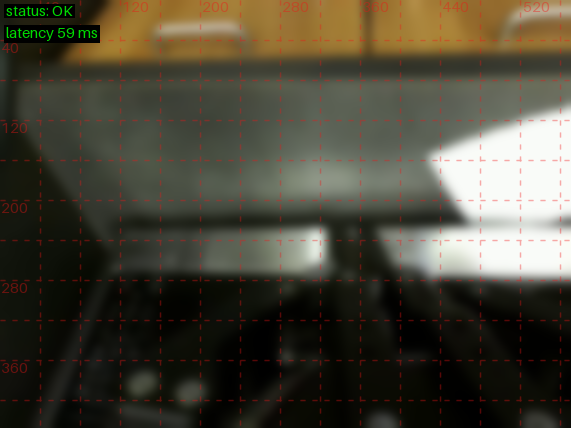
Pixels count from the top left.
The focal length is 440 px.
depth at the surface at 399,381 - 7.8 cm.
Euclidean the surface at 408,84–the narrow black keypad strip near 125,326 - 36.3 cm.
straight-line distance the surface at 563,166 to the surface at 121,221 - 49.7 cm.
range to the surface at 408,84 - 36.3 cm.
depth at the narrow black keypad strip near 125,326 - 45.4 cm.
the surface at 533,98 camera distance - 36.0 cm.
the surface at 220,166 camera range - 46.0 cm.
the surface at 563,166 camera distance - 41.0 cm.
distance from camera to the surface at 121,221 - 56.3 cm.
